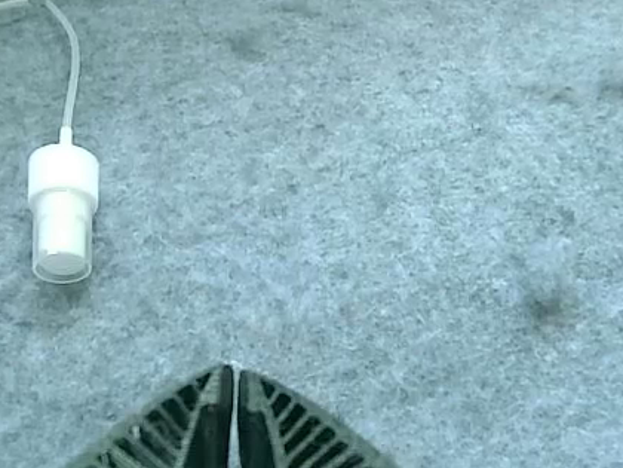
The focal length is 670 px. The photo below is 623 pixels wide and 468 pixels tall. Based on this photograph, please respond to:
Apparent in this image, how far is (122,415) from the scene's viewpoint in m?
0.182

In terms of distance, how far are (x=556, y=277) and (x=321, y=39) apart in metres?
0.137

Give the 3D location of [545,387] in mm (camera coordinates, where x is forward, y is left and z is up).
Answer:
(190, -66, -43)

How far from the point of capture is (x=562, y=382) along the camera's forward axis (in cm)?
19.2

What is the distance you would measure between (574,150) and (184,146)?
140mm

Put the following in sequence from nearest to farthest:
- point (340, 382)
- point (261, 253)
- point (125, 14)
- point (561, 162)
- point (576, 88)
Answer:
point (340, 382) → point (261, 253) → point (561, 162) → point (576, 88) → point (125, 14)

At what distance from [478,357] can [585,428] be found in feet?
0.108

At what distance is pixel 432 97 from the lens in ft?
0.855

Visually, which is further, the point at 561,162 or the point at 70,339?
the point at 561,162

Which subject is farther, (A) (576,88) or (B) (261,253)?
(A) (576,88)

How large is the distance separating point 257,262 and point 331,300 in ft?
0.090

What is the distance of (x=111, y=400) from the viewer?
0.605 feet

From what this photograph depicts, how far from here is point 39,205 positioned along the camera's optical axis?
0.204 metres

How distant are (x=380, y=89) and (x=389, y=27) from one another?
0.127 ft

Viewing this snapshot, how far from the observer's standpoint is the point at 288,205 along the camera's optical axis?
0.746 ft

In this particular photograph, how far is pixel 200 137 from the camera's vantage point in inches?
9.68

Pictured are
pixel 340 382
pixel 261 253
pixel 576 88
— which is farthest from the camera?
pixel 576 88

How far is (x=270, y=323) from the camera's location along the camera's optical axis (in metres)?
0.199

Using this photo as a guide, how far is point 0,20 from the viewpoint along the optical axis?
0.284 m

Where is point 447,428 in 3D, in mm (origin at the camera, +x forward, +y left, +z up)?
(182, -37, -53)

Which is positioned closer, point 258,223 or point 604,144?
point 258,223

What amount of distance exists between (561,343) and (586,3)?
0.170m

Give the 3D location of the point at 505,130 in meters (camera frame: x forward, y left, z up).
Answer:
(0.251, -0.071, 0.038)
